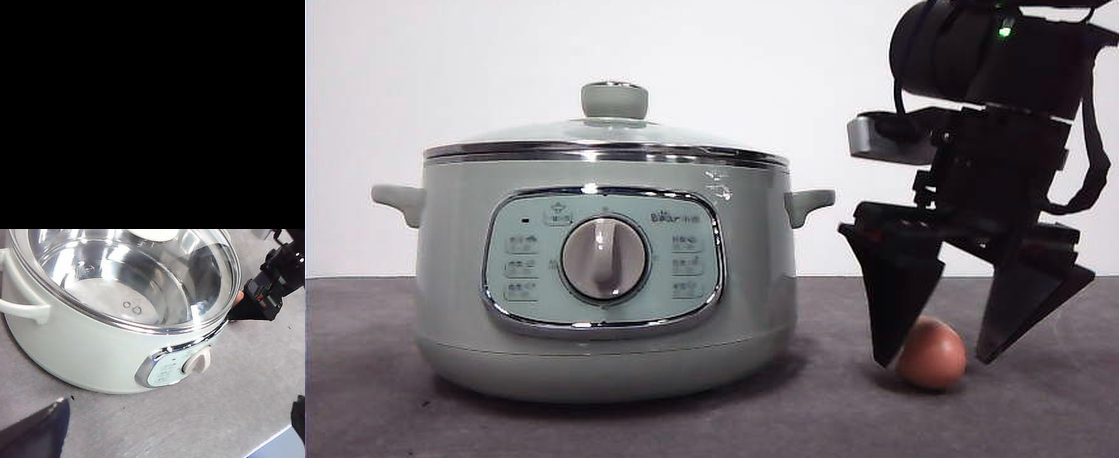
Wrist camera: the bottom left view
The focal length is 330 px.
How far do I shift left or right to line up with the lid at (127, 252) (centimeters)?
Looks like 7.5 centimeters left.
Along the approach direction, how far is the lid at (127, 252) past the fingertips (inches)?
Approximately 13.6 inches.
